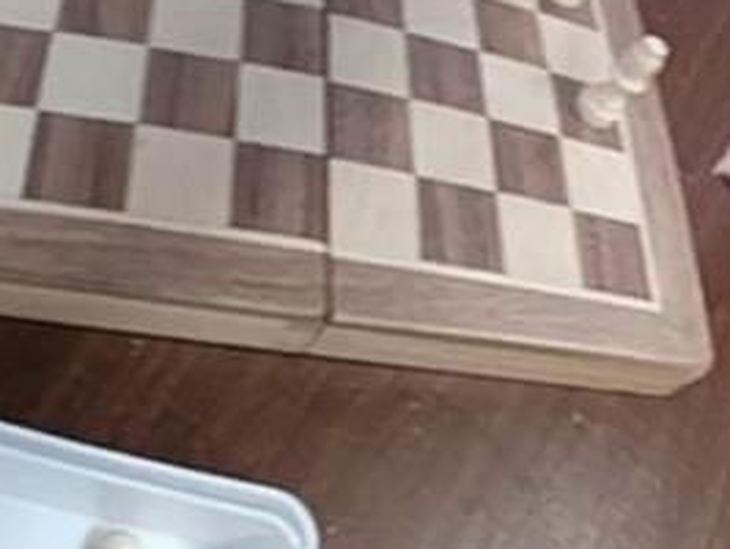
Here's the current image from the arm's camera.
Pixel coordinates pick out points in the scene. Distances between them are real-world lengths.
Operator: Work out how far the point at (717, 188) is from the point at (605, 531). A rough figure will do.
Robot: 0.17 m
Operator: What's the camera depth reading for the point at (418, 473)? A rough figure will do.
Robot: 0.27 m
Operator: Of the two, the point at (717, 188) and the point at (646, 284), which one is farther back?
Robot: the point at (717, 188)
